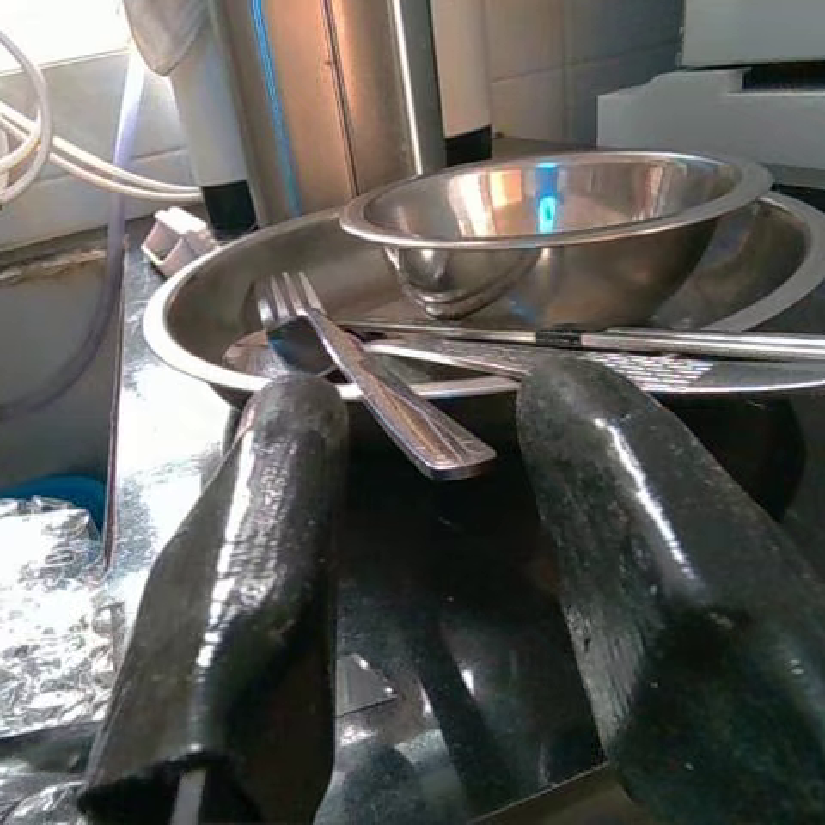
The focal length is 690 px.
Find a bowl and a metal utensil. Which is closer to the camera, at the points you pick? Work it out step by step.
Bowl: at (581, 239), depth ≈ 15.7 cm
Metal utensil: at (444, 451), depth ≈ 10.2 cm
Compare the depths: 10.2 < 15.7
Closer: metal utensil
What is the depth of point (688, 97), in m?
0.424
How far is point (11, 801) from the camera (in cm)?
9.5
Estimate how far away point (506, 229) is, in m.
0.235
